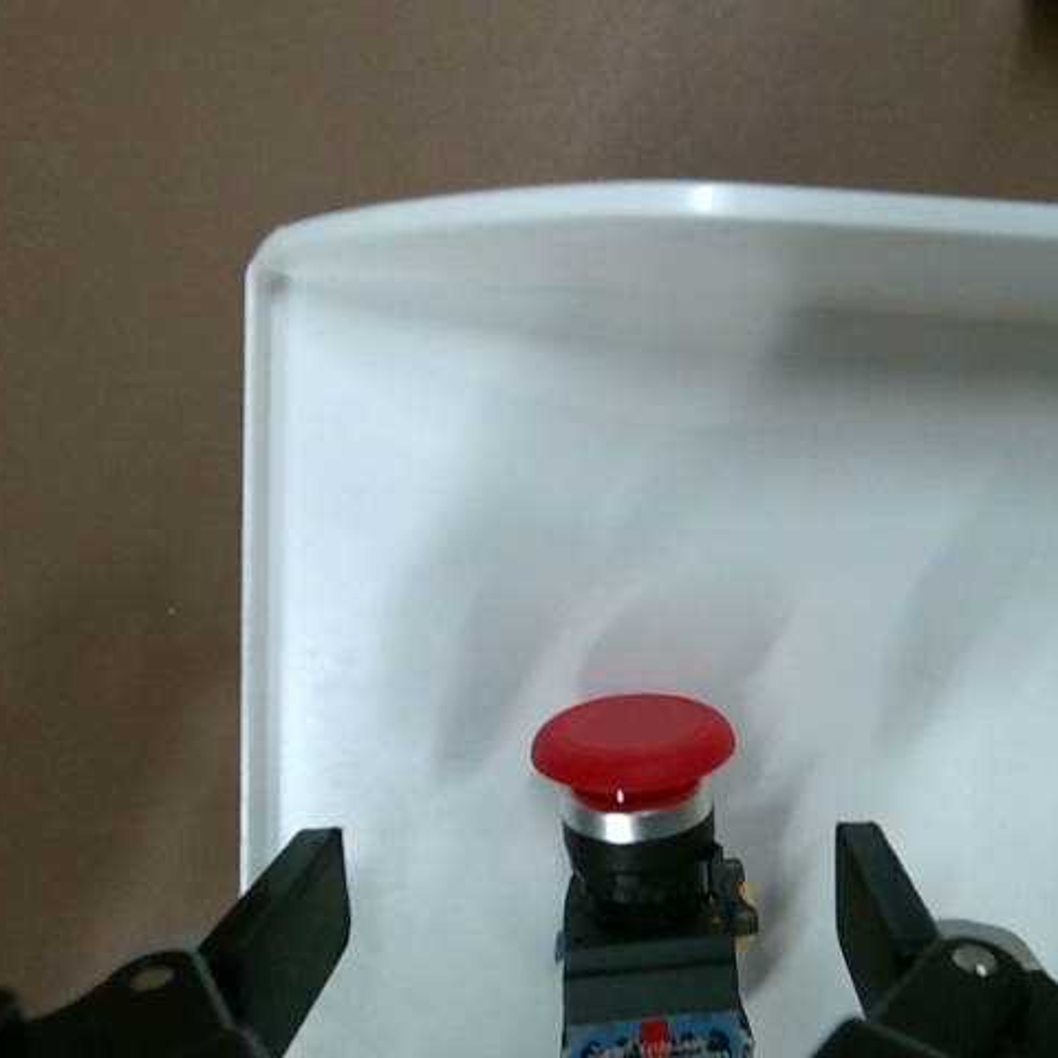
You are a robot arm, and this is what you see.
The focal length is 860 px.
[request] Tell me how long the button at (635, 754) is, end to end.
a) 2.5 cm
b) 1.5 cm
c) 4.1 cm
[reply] c
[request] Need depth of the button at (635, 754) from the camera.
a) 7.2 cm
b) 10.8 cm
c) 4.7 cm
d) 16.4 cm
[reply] d
